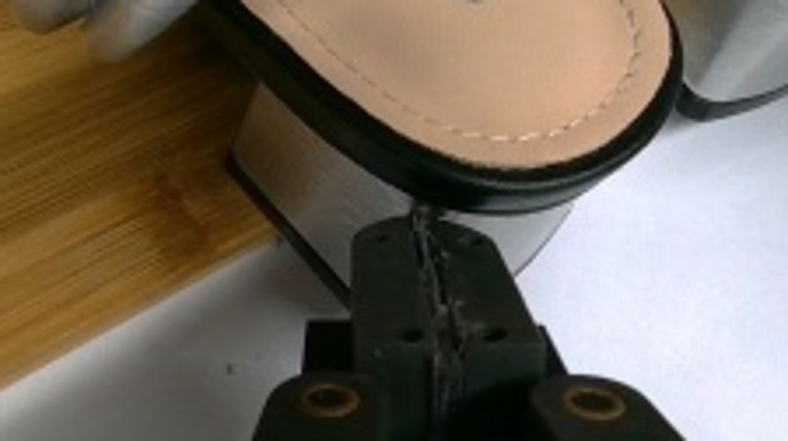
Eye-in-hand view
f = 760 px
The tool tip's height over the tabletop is 3.4 cm.
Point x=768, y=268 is 0.0 cm above the tabletop.
